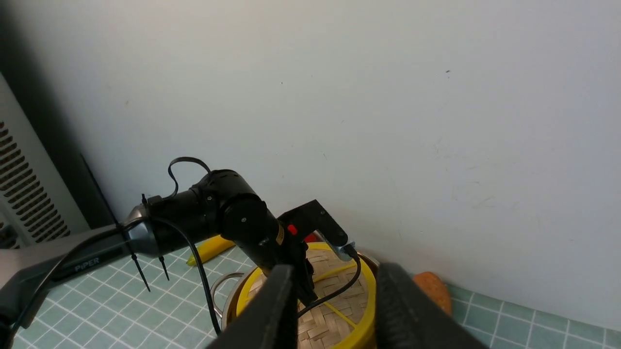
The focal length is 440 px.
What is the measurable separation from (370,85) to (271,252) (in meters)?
0.269

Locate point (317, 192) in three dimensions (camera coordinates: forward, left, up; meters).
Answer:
(0.794, 0.005, -0.019)

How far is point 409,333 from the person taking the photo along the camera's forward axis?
83 millimetres

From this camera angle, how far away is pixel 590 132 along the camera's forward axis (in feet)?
1.660

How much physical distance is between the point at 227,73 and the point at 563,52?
48.8 cm

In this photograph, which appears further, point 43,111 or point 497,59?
point 43,111

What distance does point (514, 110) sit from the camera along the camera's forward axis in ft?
1.754

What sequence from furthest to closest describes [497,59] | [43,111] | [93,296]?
[43,111], [93,296], [497,59]

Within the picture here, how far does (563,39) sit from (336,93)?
29.4cm

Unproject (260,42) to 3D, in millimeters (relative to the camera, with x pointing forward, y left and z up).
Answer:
(659, 88, 209)

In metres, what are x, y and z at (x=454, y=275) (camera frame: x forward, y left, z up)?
(0.748, -0.228, -0.157)

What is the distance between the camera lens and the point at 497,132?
0.561 meters

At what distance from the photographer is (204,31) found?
70.1 centimetres

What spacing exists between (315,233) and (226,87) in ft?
1.011

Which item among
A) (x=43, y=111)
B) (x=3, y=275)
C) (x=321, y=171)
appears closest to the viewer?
(x=3, y=275)

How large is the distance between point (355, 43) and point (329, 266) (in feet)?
1.131

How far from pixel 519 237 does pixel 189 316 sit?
1.844 ft

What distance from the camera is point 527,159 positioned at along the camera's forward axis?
0.562 metres

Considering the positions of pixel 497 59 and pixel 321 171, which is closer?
pixel 497 59

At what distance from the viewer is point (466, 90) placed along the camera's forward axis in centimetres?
54.8

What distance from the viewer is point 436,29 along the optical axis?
52.1cm

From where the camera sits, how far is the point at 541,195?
583 mm
